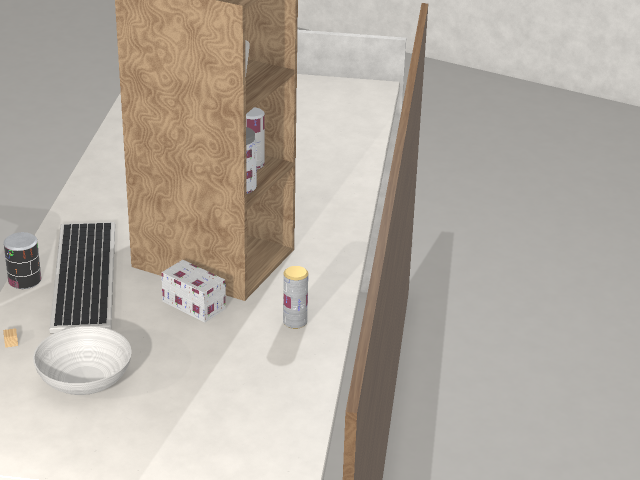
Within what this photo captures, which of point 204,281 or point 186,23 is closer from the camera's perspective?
point 186,23

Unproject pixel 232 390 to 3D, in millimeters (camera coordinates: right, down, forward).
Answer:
(-178, 305, 2727)

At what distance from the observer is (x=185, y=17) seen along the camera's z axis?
270.3cm

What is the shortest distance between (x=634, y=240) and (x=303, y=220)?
1.819 metres

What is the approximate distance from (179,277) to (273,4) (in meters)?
0.623

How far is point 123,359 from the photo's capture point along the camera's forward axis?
2755 millimetres

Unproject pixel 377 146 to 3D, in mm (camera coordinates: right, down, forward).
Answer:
(156, -253, 3639)

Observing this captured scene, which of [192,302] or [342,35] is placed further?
[342,35]

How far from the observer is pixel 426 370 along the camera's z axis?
4.052 metres

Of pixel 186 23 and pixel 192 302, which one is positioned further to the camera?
pixel 192 302

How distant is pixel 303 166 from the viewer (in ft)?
11.596

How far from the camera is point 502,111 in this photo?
555.7 cm

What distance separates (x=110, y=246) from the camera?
3.154 meters

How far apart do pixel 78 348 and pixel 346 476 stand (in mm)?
721

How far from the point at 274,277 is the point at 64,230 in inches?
20.88

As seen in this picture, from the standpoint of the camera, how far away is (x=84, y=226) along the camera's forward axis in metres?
3.222

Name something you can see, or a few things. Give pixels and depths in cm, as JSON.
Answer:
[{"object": "box", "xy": [193, 290], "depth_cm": 290.2}, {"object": "keyboard", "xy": [84, 276], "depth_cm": 303.8}]

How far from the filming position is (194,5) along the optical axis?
2680mm
